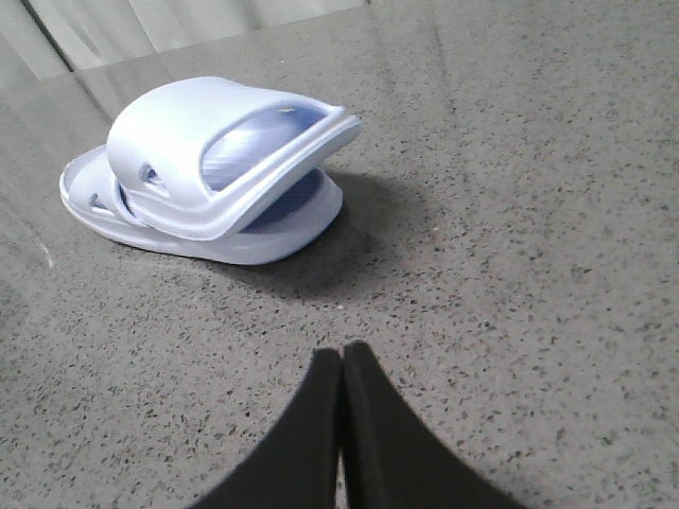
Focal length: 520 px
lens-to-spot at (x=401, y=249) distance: 266mm
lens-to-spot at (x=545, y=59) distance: 361mm
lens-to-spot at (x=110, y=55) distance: 853mm
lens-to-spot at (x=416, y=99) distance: 385mm
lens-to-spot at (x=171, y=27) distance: 754mm
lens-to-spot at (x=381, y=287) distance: 250mm
